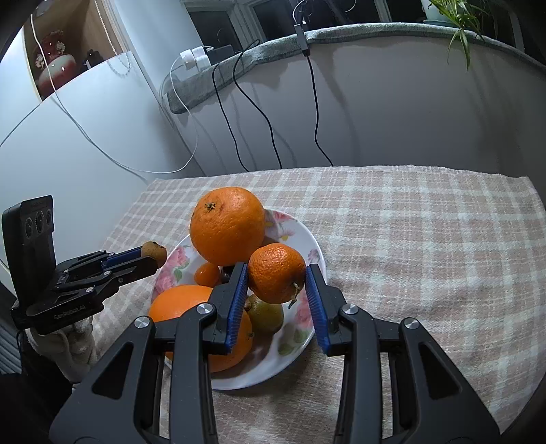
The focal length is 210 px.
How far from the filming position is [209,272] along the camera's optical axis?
0.197 meters

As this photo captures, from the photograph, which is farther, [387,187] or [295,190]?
[295,190]

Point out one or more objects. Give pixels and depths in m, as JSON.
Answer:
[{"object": "white flowered plate", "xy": [307, 239], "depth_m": 0.175}, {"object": "small mandarin", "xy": [276, 277], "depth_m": 0.112}]

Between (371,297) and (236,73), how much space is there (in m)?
0.463

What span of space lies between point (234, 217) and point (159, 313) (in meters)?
0.094

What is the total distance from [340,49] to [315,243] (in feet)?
1.141

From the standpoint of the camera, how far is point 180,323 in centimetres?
6.7

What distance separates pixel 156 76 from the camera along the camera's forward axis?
45.3 cm

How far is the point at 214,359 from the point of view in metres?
0.104

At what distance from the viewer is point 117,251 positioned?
0.338 m

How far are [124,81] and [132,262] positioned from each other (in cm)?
55.0

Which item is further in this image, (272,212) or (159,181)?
(159,181)

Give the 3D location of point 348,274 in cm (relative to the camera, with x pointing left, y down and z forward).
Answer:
(-6.5, 5.1, 17.2)

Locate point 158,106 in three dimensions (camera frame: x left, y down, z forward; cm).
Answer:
(34.9, -32.7, 49.8)

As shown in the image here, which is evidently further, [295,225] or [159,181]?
[159,181]

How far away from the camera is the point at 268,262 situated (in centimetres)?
11.5

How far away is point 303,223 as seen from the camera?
23.2 centimetres

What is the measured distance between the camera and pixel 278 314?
14.4 cm
